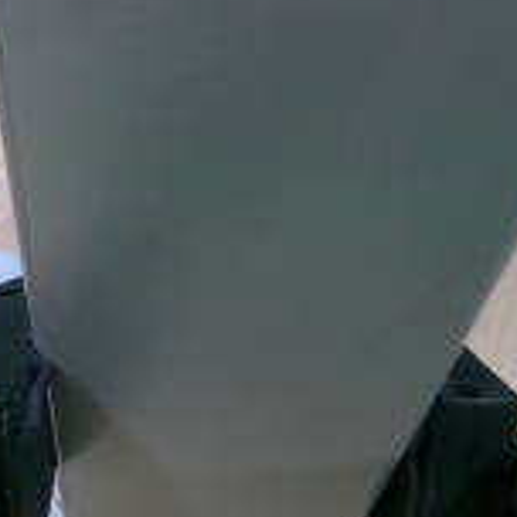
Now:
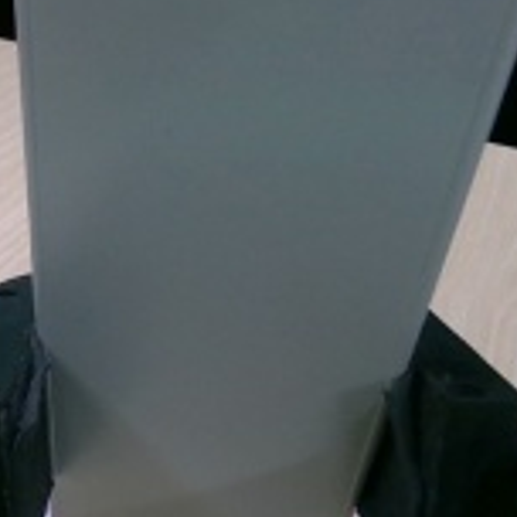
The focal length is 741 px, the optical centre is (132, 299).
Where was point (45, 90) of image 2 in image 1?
moved
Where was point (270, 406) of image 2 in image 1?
[464, 235]
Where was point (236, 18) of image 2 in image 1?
out of view
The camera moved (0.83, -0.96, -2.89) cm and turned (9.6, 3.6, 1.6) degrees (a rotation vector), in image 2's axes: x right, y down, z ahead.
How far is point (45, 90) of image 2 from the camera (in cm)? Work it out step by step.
Same point in image 1: it moved, so can't triangulate
Depth by eye ≈ 6.6 cm
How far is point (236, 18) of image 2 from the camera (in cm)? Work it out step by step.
Same point in image 1: out of view, so can't triangulate
Depth by eye ≈ 6.0 cm
